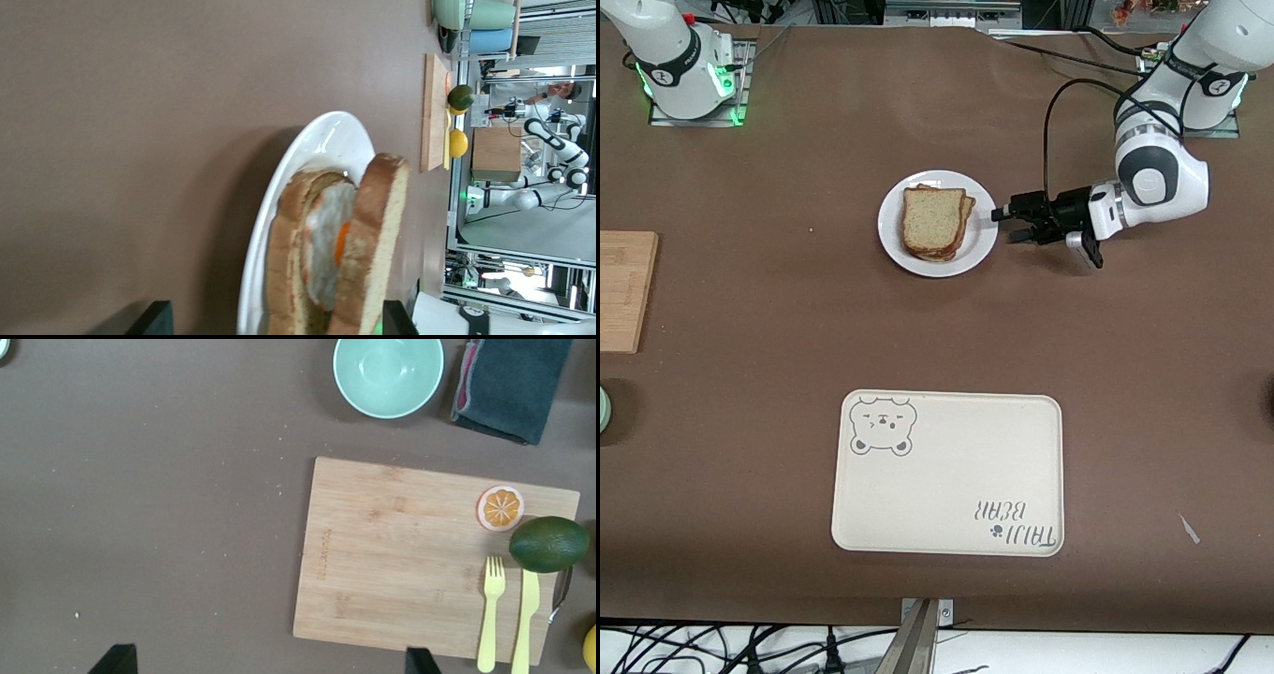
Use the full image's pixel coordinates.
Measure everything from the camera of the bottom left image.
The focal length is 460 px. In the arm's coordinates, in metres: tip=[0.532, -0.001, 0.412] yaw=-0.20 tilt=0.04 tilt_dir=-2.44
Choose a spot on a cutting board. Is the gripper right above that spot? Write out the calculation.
Cutting board: pixel (419, 556)
Going straight down, the gripper lands at: (303, 491)
Offset right in the picture ≈ 0.147 m
Offset up in the picture ≈ -0.082 m
Picture right, in the arm's axes = (cos(yaw), sin(yaw)) = (cos(-0.20), sin(-0.20)) = (0.980, -0.199)
Picture up, in the arm's axes = (-sin(yaw), cos(yaw)) = (0.199, 0.980)
Move = offset right × picture right + offset up × picture up = 0.147 × (0.980, -0.199) + (-0.082) × (0.199, 0.980) = (0.128, -0.110) m
Goal = tip + move = (0.532, -0.001) + (0.128, -0.110) = (0.660, -0.111) m
Length of the move = √(0.128² + (-0.110)²) = 0.169 m
Lined up (within 0.02 m)? 0.169 ≥ 0.02, so no
